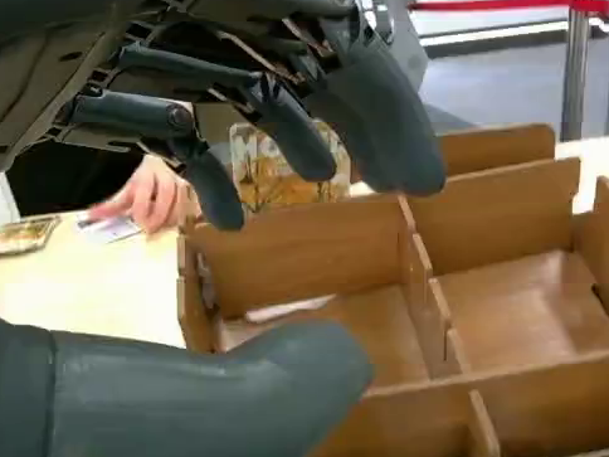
In camera coordinates, the surface at [488, 208] has a depth of two hundred seventy-eight millimetres.
The estimated distance from the surface at [488, 208] to the surface at [209, 256] is one hundred forty-two millimetres.
As for the surface at [391, 434] and the surface at [209, 256], the farther away is the surface at [209, 256].
